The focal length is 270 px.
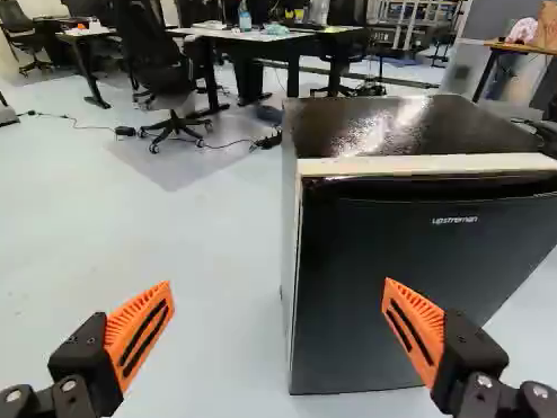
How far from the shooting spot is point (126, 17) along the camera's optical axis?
1.868 meters

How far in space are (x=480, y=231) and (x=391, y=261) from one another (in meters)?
0.145

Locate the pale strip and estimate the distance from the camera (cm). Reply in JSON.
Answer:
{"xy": [436, 165], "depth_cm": 41.5}

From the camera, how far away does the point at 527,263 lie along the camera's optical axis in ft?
1.618

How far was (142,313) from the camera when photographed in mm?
140

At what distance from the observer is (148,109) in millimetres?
3262

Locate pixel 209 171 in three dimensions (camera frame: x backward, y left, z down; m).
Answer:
(-2.033, 0.517, -0.271)

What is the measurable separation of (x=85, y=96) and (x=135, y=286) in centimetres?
377.7

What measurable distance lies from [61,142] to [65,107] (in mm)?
1200

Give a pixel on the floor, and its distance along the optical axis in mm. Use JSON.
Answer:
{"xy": [111, 252], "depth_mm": 1362}

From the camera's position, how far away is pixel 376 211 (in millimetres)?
397

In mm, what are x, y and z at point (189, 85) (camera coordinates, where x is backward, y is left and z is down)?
(-2199, 700, -974)

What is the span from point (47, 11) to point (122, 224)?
18.381 ft

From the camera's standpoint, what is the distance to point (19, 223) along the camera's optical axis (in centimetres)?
157.2

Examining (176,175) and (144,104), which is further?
(144,104)

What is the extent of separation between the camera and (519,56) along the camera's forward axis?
8.841 feet

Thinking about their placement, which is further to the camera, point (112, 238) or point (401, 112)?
point (112, 238)

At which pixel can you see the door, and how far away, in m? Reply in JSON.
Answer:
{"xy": [357, 286], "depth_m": 0.506}

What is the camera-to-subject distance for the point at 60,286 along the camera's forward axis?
1.191 metres

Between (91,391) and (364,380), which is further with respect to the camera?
(364,380)
